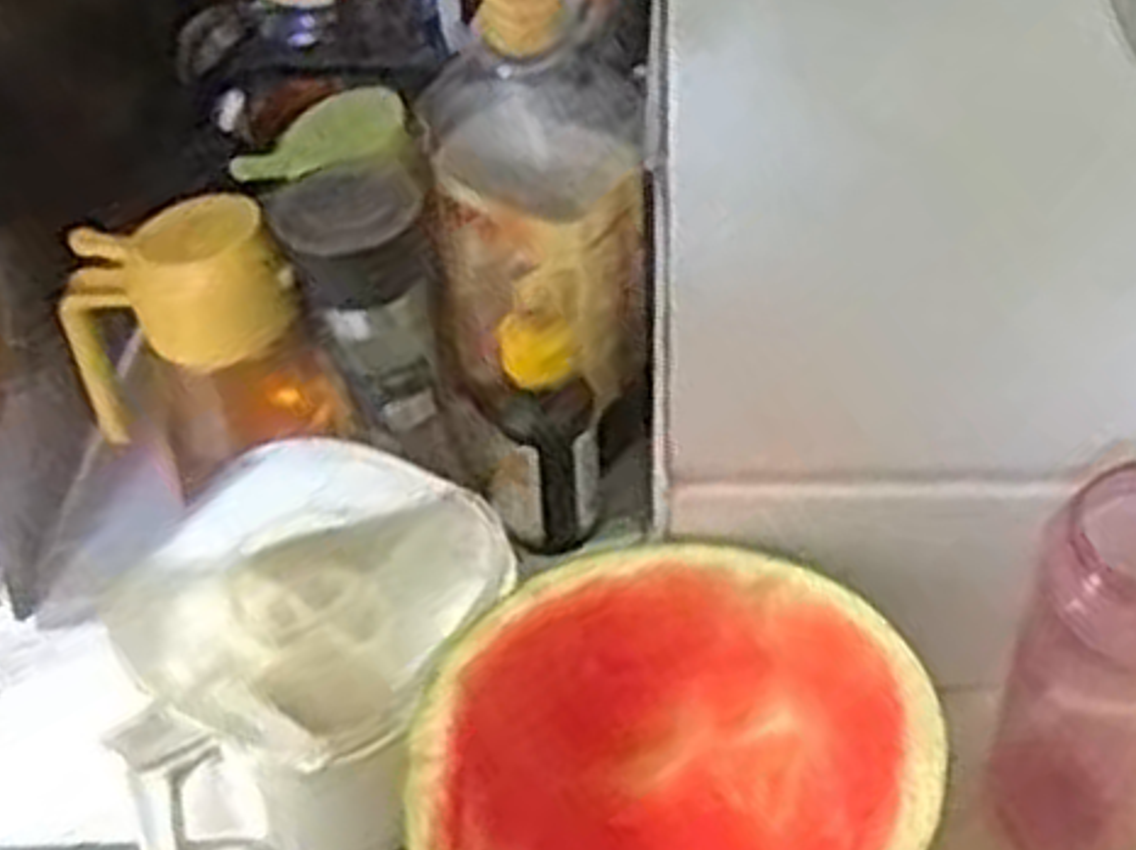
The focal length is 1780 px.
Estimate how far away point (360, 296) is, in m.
0.763
